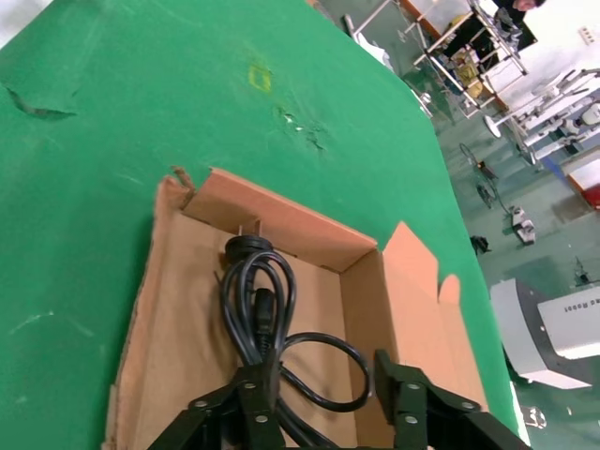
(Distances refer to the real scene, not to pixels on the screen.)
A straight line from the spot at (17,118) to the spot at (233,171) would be 168 millimeters long.
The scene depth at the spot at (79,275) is 223 millimeters.
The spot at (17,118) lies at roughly 233 millimeters from the camera.
